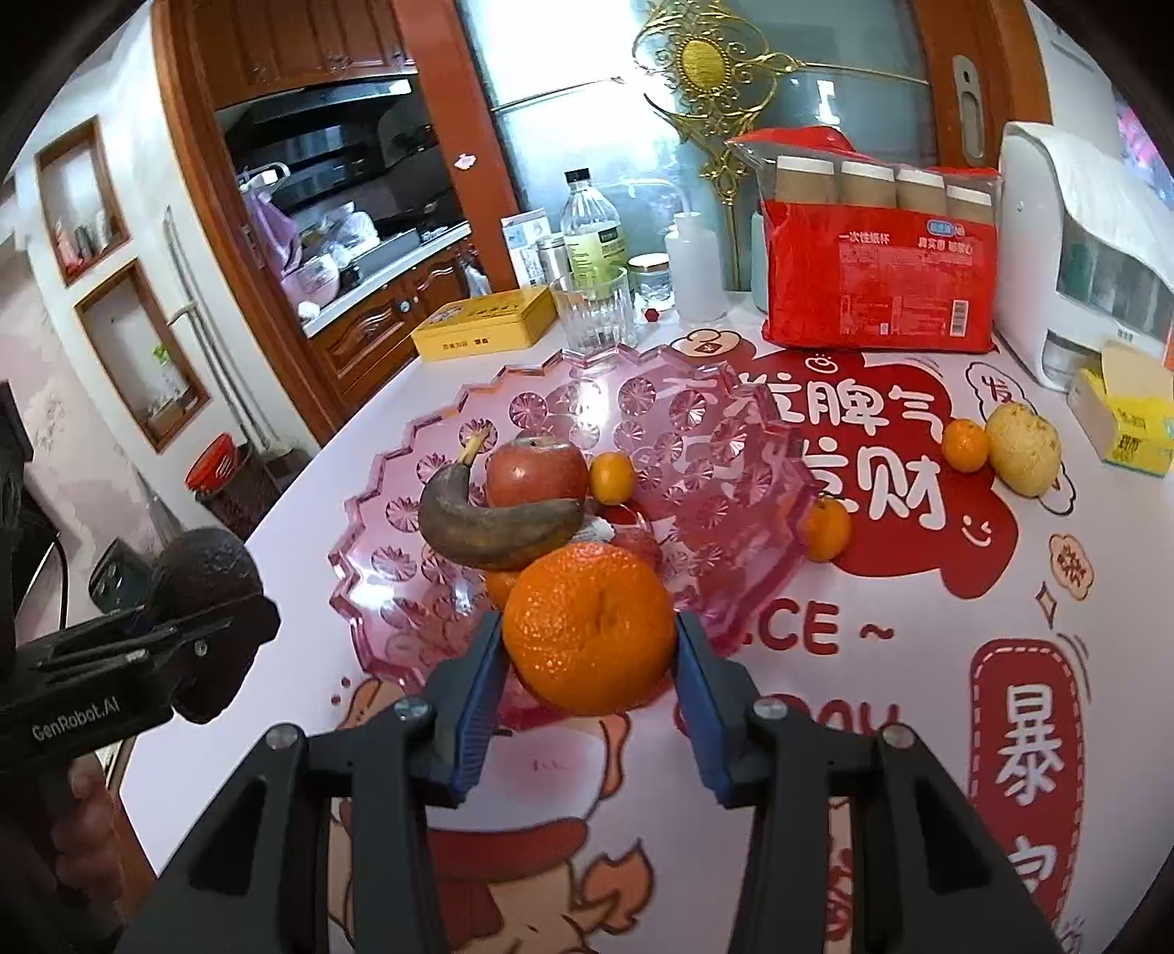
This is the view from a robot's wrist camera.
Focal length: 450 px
* **the yellow tissue box at pixel (507,319) or the tangerine at pixel (825,528) farther away:** yellow tissue box
* **the orange at pixel (588,634)_width (mm):** 41
* **camera depth of the orange at pixel (588,634) (mm):** 95
